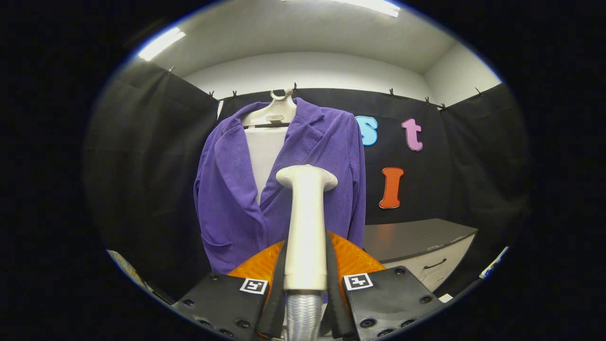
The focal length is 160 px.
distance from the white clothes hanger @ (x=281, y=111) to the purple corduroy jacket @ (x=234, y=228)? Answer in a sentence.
The Euclidean distance from the white clothes hanger @ (x=281, y=111) to the purple corduroy jacket @ (x=234, y=228) measures 14.2 in.
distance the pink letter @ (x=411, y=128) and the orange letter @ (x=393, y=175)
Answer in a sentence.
The segment joining the pink letter @ (x=411, y=128) and the orange letter @ (x=393, y=175) has a length of 18.7 in.
